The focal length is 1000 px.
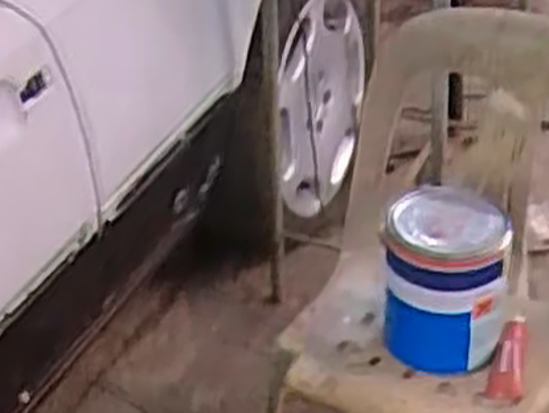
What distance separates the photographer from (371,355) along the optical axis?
1379 millimetres

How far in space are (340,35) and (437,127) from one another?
1.001 feet

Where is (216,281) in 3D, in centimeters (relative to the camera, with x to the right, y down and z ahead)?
(-11.1, 14.2, 190.2)

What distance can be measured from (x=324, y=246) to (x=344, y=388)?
0.683 m

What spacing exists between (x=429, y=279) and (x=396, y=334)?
10.6 centimetres

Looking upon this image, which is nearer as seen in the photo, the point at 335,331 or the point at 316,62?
the point at 335,331

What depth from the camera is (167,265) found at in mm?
1840

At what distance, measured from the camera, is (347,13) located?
6.791 feet

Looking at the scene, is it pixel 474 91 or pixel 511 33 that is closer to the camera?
pixel 511 33

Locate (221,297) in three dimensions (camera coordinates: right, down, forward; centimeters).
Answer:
(-10.0, 17.2, 189.5)

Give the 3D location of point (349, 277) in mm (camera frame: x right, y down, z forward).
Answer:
(107, 101, 1430)

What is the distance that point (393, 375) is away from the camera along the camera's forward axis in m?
1.357

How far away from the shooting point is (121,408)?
1703 millimetres

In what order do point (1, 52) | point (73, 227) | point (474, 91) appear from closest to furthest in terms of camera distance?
point (1, 52) < point (73, 227) < point (474, 91)

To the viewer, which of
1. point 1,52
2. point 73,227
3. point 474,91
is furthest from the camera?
point 474,91

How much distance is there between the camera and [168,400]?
1.740m

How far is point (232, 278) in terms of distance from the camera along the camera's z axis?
1.914m

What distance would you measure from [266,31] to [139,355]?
0.635m

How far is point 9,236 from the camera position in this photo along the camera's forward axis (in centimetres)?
123.3

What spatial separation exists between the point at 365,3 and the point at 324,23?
109 mm

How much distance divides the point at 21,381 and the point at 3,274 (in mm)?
247

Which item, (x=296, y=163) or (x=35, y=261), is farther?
(x=296, y=163)

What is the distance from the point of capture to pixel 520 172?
5.216 ft
